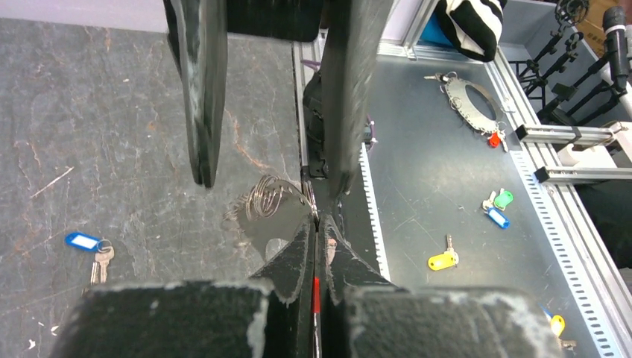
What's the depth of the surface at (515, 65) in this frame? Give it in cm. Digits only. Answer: 116.9
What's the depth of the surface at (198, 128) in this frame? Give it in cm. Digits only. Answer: 8.4
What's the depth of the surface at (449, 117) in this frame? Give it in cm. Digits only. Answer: 72.7
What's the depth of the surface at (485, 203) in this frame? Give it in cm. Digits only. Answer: 62.1
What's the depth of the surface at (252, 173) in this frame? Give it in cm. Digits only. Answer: 56.6
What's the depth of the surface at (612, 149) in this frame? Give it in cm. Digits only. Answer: 77.4
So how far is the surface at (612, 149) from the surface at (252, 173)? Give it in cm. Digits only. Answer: 85.5
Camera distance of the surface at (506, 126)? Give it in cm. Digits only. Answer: 74.8
